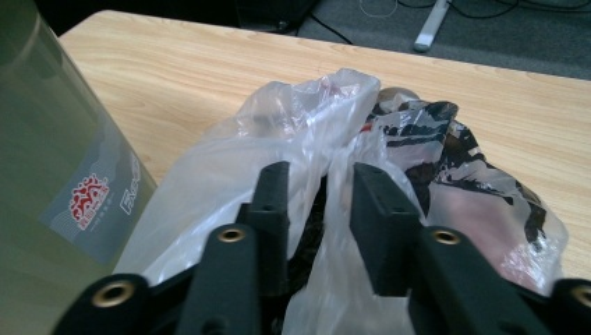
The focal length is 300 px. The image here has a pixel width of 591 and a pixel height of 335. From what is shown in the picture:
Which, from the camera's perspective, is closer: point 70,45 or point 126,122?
point 126,122

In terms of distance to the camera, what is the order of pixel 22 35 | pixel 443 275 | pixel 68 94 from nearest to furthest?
1. pixel 443 275
2. pixel 22 35
3. pixel 68 94

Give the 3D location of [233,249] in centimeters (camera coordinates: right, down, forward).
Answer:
(-1.3, 1.7, 6.5)

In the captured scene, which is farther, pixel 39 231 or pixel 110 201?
pixel 110 201

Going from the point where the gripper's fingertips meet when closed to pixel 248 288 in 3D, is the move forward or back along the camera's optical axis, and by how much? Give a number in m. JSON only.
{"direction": "back", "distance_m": 0.058}

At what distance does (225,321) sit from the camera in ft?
0.156

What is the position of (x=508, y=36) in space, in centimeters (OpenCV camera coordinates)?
(96.6, -59.3, 135.5)

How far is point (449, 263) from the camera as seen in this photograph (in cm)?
6.1

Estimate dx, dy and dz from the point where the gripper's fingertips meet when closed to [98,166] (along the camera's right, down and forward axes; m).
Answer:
(-0.111, -0.009, 0.044)

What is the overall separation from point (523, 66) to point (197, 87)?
140.7 centimetres

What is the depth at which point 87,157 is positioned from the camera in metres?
0.149

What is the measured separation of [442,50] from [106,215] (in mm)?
1519

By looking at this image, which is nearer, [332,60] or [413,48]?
[332,60]

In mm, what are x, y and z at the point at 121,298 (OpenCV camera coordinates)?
(-33, 25, 57)

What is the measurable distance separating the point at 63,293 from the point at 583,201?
34.0 centimetres

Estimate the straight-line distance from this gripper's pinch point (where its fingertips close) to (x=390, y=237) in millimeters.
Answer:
41

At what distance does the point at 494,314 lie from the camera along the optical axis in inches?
1.93

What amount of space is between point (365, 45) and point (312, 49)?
1.186 metres

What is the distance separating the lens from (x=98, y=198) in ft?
0.513

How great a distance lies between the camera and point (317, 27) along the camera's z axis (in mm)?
1585

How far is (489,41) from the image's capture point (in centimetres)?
135.2

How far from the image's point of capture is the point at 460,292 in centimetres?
5.3

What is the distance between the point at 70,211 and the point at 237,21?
152.4 cm

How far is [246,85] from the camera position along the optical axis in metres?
0.357

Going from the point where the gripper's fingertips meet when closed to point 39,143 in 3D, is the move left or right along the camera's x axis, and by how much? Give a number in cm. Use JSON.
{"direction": "left", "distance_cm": 11.4}

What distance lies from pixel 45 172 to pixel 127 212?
0.059 metres

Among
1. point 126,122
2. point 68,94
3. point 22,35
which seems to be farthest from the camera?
point 126,122
